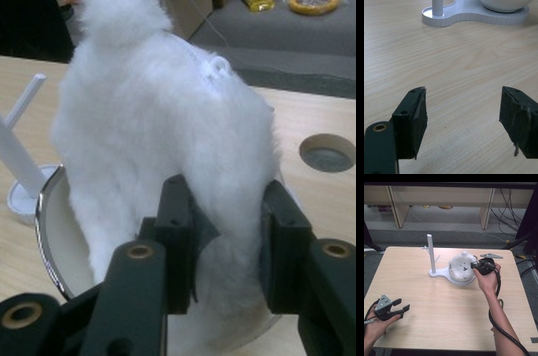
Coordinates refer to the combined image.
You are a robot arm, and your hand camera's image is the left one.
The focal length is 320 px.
Say the depth of the plush at (165, 111).
[A] 9 cm
[B] 6 cm
[C] 13 cm

[A] 9 cm

what is distance of the spot at (232, 171) to the camera
[A] 5 cm
[B] 2 cm
[C] 8 cm
[D] 4 cm

[C] 8 cm

does the spot at (150, 36) sit further than 20 cm away from the lens
[A] No
[B] Yes

[A] No

From this vantage point, how far off is the spot at (21, 190)?
[A] 30 cm
[B] 119 cm
[C] 59 cm
[D] 237 cm

[A] 30 cm

